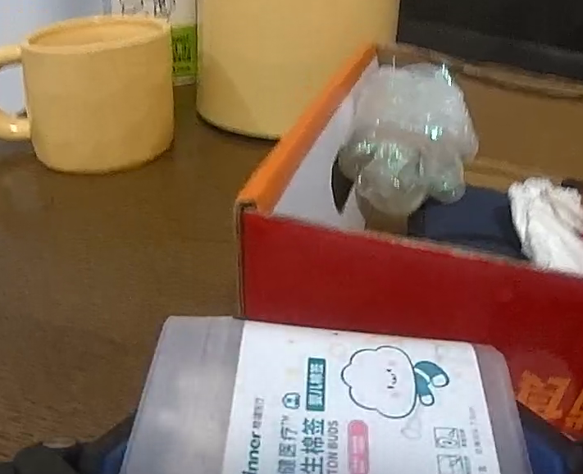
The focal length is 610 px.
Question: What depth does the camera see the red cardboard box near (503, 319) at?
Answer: Roughly 161 millimetres.

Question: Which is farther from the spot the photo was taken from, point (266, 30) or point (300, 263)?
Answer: That's point (266, 30).

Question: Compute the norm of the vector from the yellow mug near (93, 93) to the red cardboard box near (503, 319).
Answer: I get 261 millimetres.

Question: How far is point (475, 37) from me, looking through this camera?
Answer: Depth: 474 millimetres.

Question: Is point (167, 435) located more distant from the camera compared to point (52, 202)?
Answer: No

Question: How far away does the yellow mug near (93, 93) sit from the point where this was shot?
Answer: 328 millimetres.

